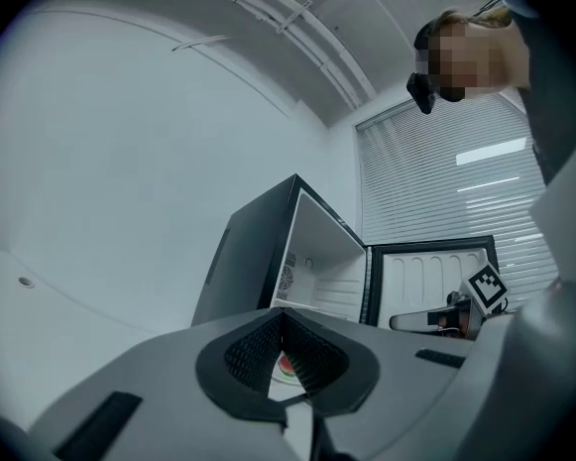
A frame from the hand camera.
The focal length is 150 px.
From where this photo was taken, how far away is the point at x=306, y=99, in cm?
The point at x=306, y=99 sits about 128.6 cm away.
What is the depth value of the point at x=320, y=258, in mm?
Roughly 599 mm.
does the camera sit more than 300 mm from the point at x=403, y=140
yes
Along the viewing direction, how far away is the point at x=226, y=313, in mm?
About 251 mm from the camera.
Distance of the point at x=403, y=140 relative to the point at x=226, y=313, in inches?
Approximately 47.3 in.
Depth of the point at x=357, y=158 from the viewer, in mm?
Maybe 911 mm.
